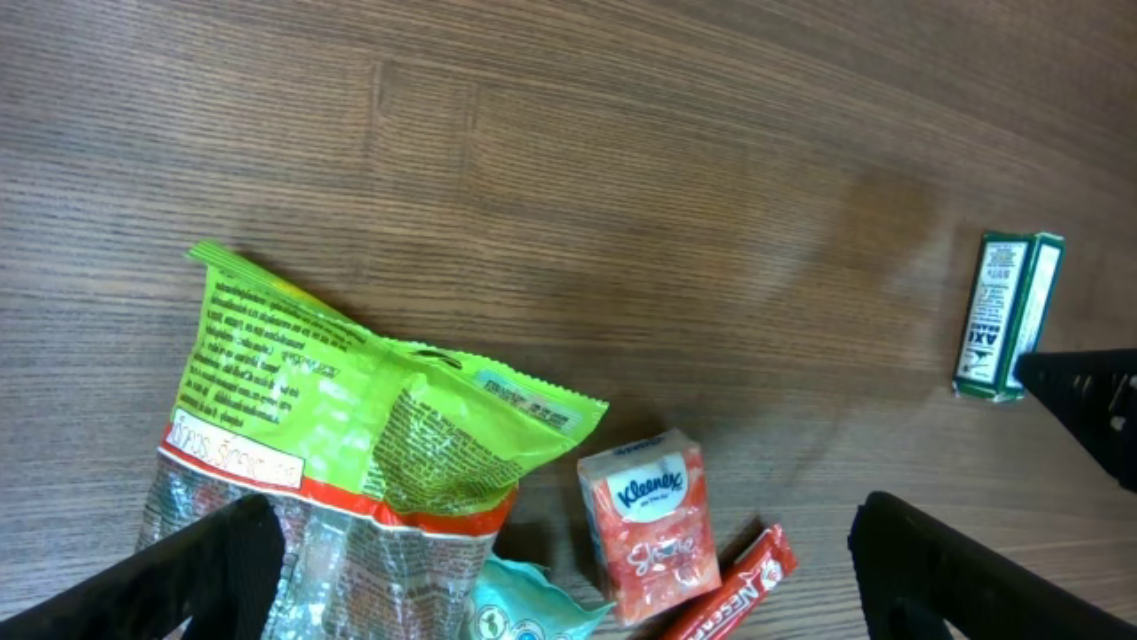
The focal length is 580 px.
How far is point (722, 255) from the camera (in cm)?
28.0
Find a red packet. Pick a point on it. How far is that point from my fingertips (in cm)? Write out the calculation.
Where the fingertips would meet: at (564, 525), depth ≈ 9.5 cm
Red packet: at (642, 479), depth ≈ 24.3 cm
Ahead = object depth − fingertip depth = 24.3 − 9.5 = 14.8 cm
Right of the fingertips ≈ 3.1 cm
Down from the fingertips ≈ 3.3 cm
Distance = √(ahead² + right² + down²) = √(14.8² + 3.1² + 3.3²) = 15.5 cm
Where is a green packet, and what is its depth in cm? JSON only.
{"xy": [388, 432], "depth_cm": 18.6}
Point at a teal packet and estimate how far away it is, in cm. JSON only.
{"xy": [523, 610], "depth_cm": 23.2}
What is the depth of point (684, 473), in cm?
25.0
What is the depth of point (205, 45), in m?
0.193
